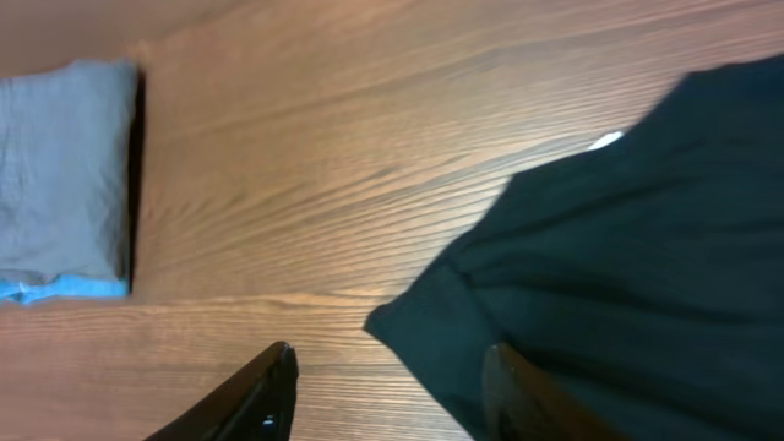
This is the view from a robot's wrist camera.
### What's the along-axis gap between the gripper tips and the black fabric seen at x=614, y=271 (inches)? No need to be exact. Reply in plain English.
Ignoring sideways offset, the black fabric seen at x=614, y=271 is ahead of the fingertips along the tool axis by 8 inches.

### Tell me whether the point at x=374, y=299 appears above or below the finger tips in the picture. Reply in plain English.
The point at x=374, y=299 appears above the finger tips in the picture.

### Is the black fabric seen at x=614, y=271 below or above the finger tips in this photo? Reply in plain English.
The black fabric seen at x=614, y=271 appears above the finger tips in the photo.

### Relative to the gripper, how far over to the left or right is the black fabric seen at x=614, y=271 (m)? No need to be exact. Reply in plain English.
Lining my fingers up with the black fabric seen at x=614, y=271 takes a sideways move of 0.19 metres to the right.

